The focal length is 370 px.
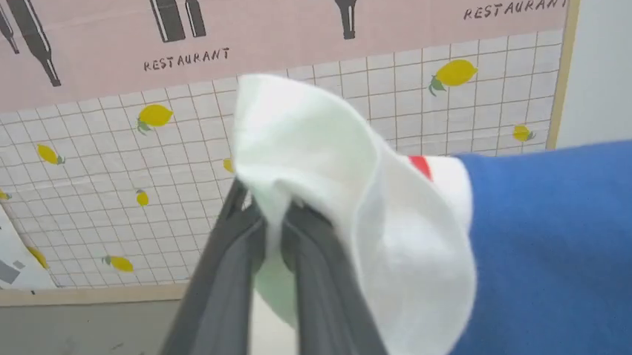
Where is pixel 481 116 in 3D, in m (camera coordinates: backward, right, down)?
(-0.743, 0.317, -0.122)

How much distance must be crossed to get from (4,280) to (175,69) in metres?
0.87

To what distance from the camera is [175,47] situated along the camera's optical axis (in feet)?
2.05

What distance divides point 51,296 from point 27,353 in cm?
15.4

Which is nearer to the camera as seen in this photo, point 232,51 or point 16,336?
point 232,51

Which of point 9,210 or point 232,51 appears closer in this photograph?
point 232,51

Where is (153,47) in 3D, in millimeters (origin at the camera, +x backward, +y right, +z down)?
(-619, -302, -244)

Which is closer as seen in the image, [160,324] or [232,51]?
[232,51]

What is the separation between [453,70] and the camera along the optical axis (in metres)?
0.69

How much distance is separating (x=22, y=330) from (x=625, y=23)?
1.64 m

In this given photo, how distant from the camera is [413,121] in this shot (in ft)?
2.43

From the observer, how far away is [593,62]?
30.51 inches

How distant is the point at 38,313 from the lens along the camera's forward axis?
39.46 inches

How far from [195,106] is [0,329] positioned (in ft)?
3.13

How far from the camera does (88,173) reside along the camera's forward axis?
2.488 feet

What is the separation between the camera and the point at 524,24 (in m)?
0.65

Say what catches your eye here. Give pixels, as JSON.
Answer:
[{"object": "garment", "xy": [601, 270]}]

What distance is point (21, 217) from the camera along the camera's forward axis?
2.684 ft
